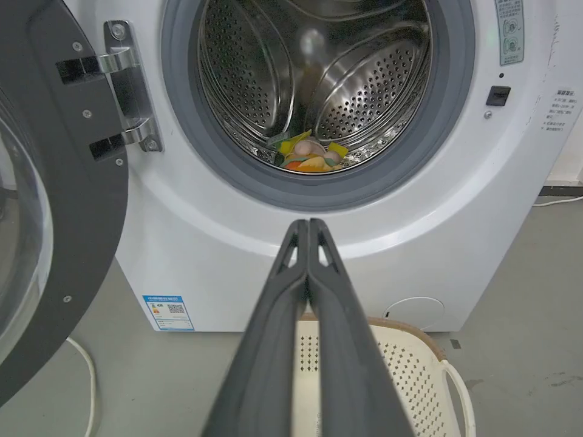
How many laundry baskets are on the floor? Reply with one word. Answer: One
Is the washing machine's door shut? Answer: No, it's wide open.
How far off is the spot at (310, 155) from whoever took this picture? (in centimeters) A rough figure will do. Digits only. Answer: 54
In three-dimensional space, how far apart are the spot at (310, 155) and point (117, 383)? (in centimeters) A rough figure will do. Digits only. Answer: 54
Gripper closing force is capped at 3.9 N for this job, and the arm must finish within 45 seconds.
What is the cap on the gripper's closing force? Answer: 3.9 N
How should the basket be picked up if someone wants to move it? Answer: Lift it by its handles and keep it level so nothing inside spills out.
